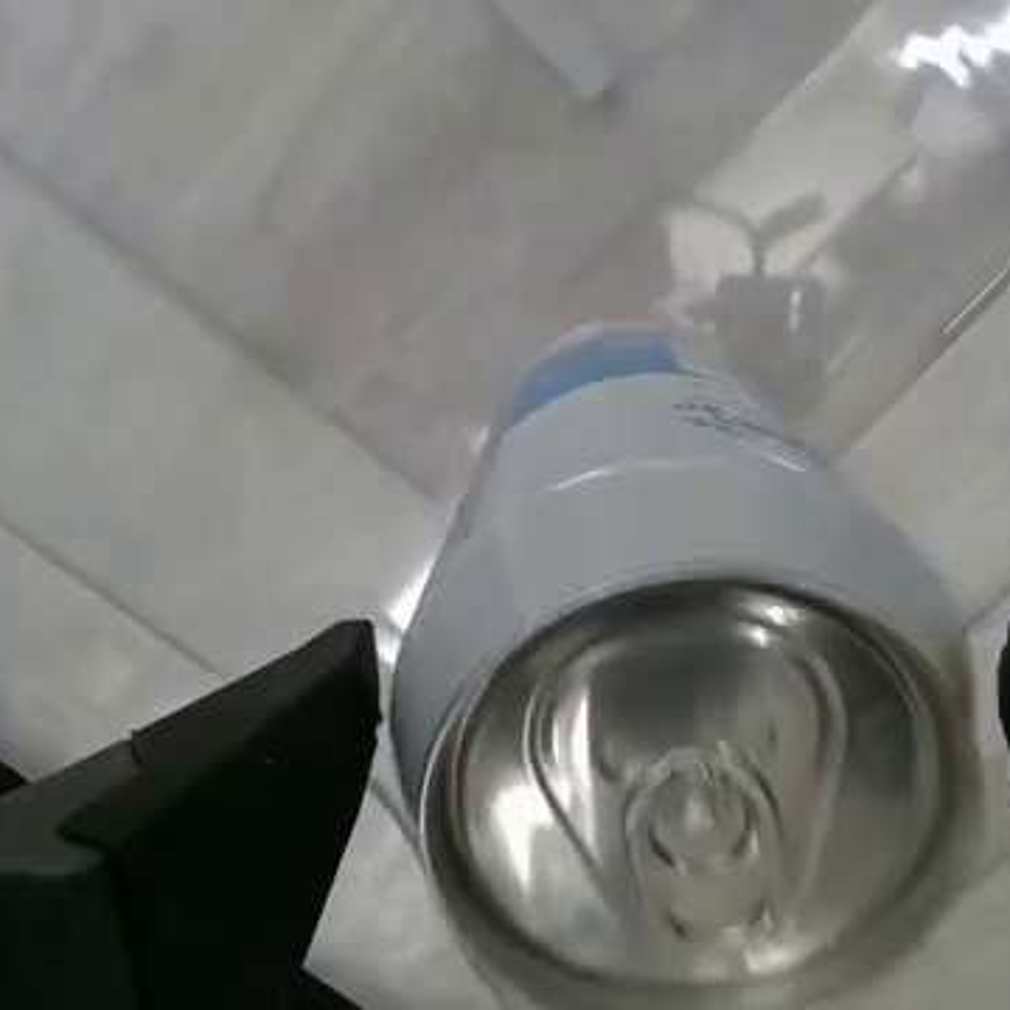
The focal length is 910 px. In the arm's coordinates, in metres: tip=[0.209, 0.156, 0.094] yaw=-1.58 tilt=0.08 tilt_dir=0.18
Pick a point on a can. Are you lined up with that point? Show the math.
Can: at (688, 767)
Going straight down, the gripper lands at: (694, 672)
Gap right in the picture: about -0.002 m
Gap up in the picture: about -0.003 m
Picture right, in the arm's axes = (cos(yaw), sin(yaw)) = (cos(-1.58), sin(-1.58)) = (-0.009, -1.000)
Picture up, in the arm's axes = (-sin(yaw), cos(yaw)) = (1.000, -0.009)
Move = gap right * picture right + gap up * picture up = -0.002 * (-0.009, -1.000) + (-0.003) * (1.000, -0.009) = (-0.003, 0.002) m
Target = tip + move = (0.209, 0.156) + (-0.003, 0.002) = (0.206, 0.158) m
Length of the move = sqrt((-0.003)^2 + 0.002^2) = 0.004 m
Lined up (within 0.02 m)? 0.004 < 0.02, so yes
